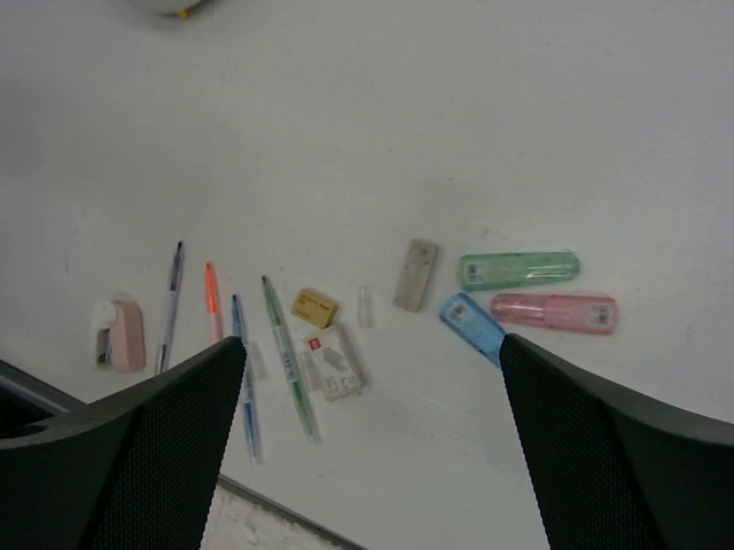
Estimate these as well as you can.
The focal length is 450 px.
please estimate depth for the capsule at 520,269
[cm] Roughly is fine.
32 cm.
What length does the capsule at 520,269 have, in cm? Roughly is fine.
9 cm.
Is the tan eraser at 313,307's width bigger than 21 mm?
Yes.
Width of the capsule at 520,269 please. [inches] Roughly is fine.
1 in.
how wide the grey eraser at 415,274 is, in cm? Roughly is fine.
2 cm.
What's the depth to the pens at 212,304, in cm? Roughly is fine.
39 cm.
